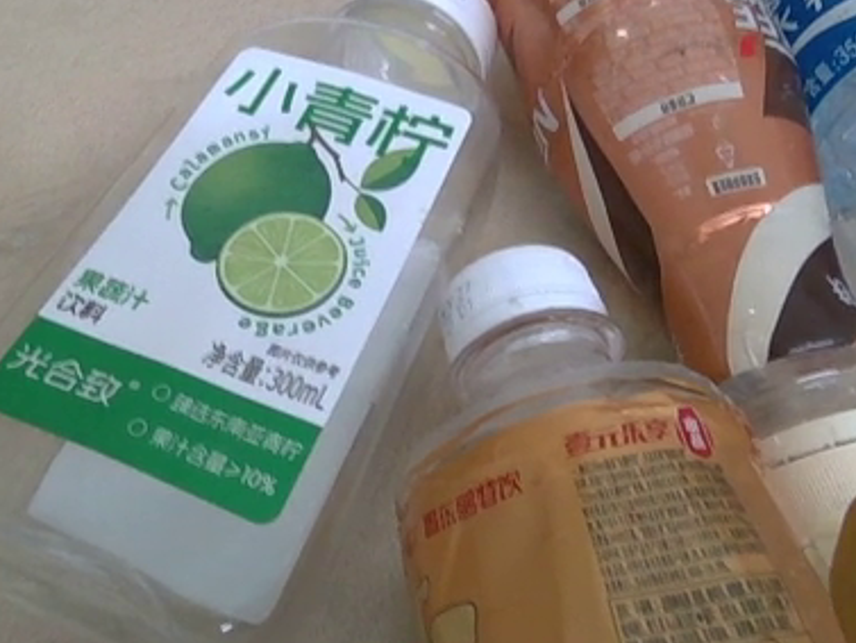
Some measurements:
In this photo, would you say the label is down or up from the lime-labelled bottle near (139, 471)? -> Up
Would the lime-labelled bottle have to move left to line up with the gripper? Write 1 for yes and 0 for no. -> 0
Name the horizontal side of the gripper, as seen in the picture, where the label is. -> Left
